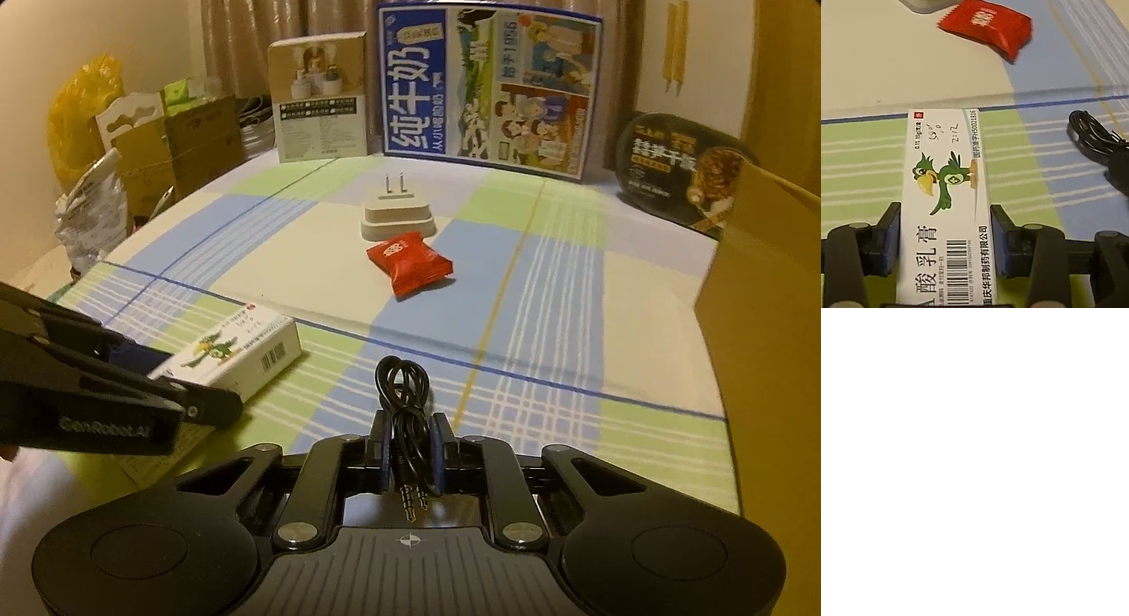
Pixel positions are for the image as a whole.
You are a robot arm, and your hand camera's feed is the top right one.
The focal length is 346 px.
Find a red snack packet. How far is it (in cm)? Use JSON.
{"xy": [986, 25], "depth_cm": 24.6}
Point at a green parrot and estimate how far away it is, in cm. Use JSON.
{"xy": [945, 194], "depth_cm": 14.8}
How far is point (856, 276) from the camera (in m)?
0.07
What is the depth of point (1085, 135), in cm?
20.2
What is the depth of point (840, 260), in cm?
7.9
